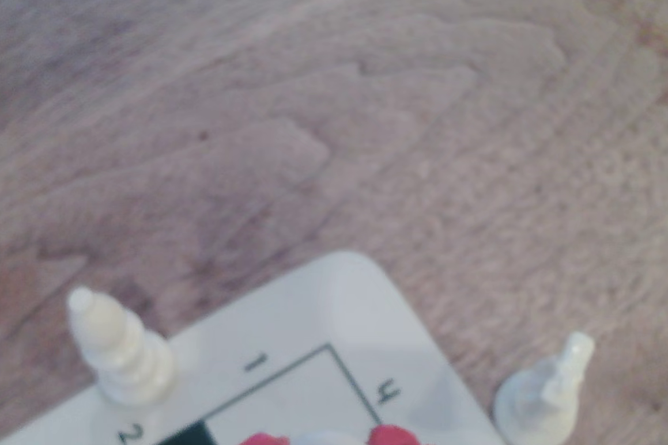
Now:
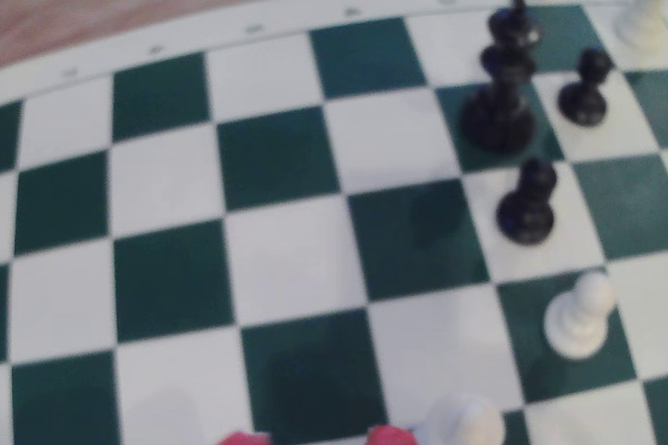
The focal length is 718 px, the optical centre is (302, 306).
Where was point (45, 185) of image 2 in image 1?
out of view
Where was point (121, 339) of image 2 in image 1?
out of view
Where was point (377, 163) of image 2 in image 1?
out of view
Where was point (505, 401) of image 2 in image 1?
out of view
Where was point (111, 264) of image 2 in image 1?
out of view
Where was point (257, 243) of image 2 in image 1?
out of view
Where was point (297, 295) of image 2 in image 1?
out of view
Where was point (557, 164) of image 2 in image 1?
out of view
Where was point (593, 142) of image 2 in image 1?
out of view
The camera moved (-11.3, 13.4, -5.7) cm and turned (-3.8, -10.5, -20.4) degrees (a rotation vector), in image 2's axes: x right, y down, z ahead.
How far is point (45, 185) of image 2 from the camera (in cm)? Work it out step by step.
Match in image 1: out of view, so can't triangulate
Depth ~ 23.0 cm
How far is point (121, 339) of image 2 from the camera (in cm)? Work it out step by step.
Match in image 1: out of view, so can't triangulate
Depth ~ 20.4 cm
